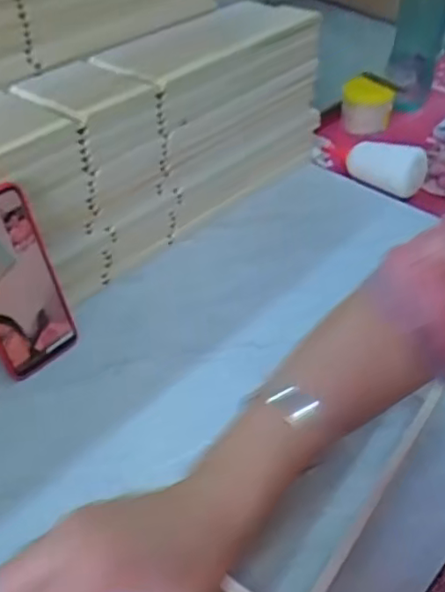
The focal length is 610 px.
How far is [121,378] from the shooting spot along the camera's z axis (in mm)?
566

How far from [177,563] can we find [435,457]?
304mm

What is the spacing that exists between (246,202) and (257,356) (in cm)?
25.7

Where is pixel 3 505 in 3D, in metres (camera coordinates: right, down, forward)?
(-0.173, 0.166, 0.464)

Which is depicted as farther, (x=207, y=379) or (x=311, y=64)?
(x=311, y=64)

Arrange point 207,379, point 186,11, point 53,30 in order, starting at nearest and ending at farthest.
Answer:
1. point 207,379
2. point 53,30
3. point 186,11

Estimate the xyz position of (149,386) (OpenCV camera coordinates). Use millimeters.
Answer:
(-68, 85, 561)

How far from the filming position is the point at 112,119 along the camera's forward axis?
580 millimetres

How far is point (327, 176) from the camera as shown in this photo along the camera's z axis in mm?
846

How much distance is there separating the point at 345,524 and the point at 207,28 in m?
0.642

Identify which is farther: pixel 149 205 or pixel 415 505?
pixel 149 205

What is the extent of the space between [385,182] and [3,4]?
50.4 cm

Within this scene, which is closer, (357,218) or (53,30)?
(53,30)

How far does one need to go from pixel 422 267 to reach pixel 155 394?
0.924 ft

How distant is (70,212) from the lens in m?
0.584

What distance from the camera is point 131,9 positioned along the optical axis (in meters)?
0.713

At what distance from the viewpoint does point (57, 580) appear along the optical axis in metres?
0.269

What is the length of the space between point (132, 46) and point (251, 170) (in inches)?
7.70

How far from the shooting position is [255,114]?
754mm

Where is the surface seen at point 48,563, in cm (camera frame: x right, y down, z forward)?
(-8.3, 12.8, 27.6)

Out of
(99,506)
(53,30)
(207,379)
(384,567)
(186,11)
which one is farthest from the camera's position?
(186,11)

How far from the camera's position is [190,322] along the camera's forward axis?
63.3 centimetres

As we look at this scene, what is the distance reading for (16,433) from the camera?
51.1cm
